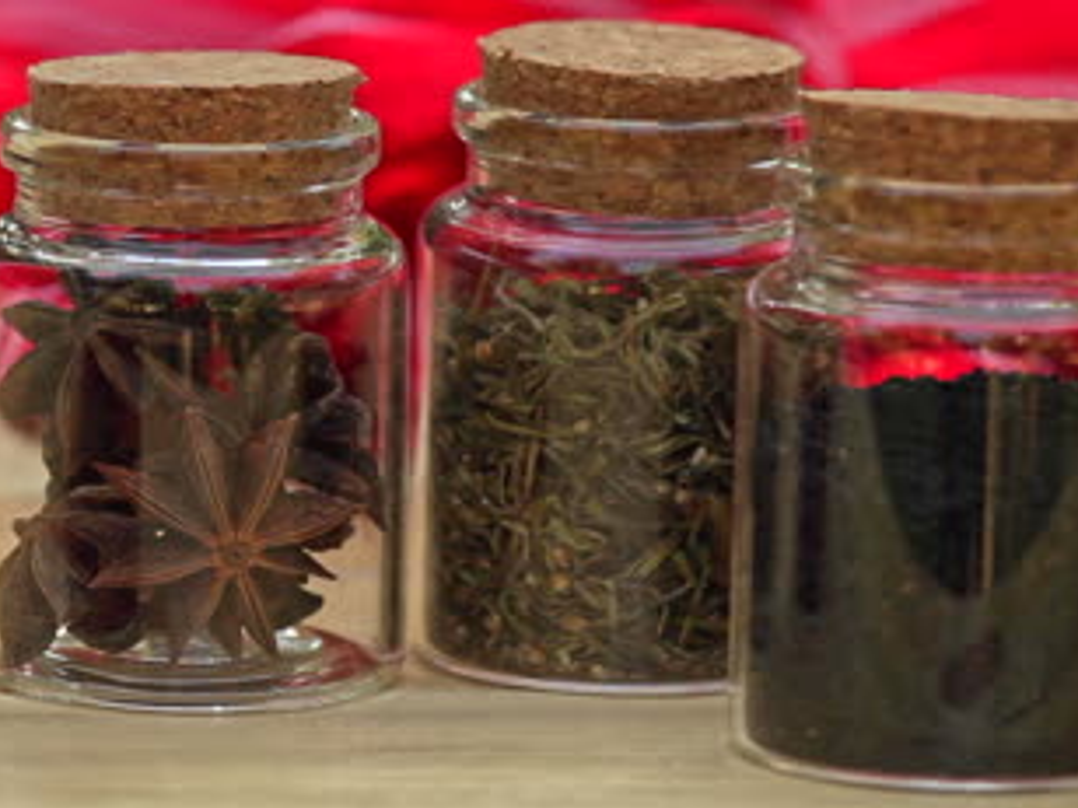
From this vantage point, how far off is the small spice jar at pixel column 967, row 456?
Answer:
Roughly 48.7 cm.
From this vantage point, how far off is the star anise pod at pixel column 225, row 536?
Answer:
Roughly 51.7 cm.
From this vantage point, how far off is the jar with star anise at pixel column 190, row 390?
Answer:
Roughly 51.4 cm.
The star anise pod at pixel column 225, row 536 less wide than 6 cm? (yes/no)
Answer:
Yes.
